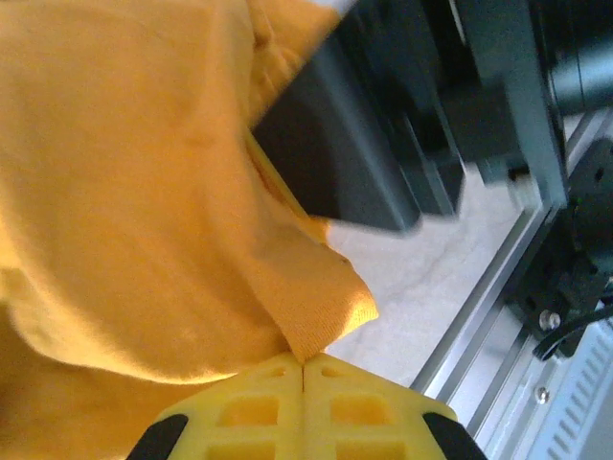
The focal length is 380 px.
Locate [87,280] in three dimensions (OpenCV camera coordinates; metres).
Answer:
(-0.070, 0.016, 0.122)

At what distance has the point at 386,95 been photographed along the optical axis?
0.097 meters

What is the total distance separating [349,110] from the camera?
9.9cm

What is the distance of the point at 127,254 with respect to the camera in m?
0.126

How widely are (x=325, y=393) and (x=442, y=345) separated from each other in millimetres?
197

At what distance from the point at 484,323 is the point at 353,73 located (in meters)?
0.220

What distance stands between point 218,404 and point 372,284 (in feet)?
0.575

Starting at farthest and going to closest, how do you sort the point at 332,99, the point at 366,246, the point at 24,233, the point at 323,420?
the point at 366,246
the point at 24,233
the point at 332,99
the point at 323,420

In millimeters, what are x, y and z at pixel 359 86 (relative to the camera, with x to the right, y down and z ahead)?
(15, -38, 99)

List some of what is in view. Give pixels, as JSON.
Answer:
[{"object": "t-shirt", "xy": [144, 192]}]

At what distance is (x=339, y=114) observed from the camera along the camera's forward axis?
10.1 centimetres

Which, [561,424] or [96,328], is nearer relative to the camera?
[96,328]

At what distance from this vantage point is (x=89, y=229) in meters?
0.128

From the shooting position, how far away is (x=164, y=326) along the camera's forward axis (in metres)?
0.119

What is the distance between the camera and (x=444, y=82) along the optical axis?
0.084 m

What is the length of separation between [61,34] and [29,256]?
96 mm

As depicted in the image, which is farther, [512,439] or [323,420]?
[512,439]

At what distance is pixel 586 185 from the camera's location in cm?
30.8
